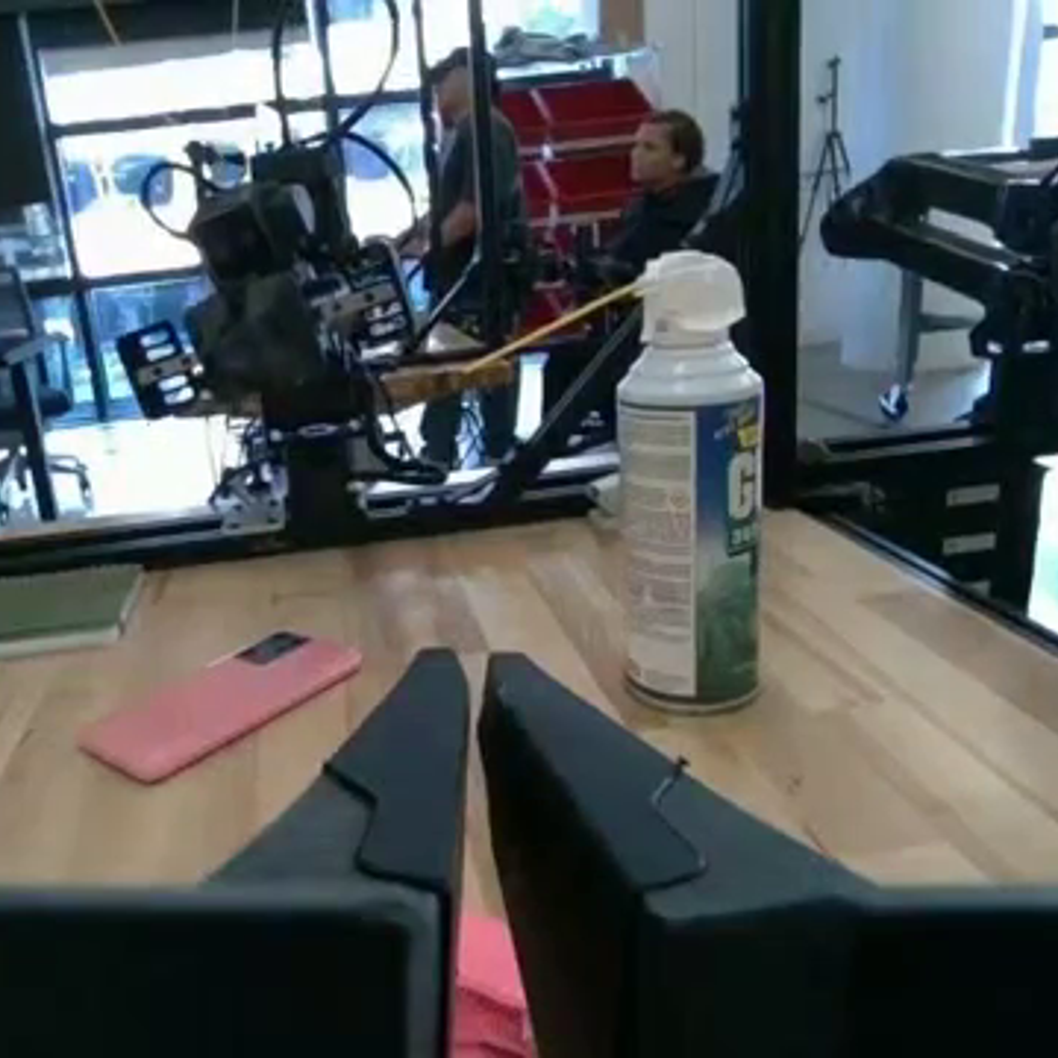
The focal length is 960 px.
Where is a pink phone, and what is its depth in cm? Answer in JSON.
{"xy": [227, 706], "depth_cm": 51.8}
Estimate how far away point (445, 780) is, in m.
0.074
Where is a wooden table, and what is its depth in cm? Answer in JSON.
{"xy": [915, 733], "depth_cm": 42.0}
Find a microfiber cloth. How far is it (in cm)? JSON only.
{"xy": [480, 994], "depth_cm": 27.0}
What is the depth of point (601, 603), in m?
0.588
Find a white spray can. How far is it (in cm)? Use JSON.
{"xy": [689, 504], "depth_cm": 43.0}
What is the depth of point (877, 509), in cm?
77.4
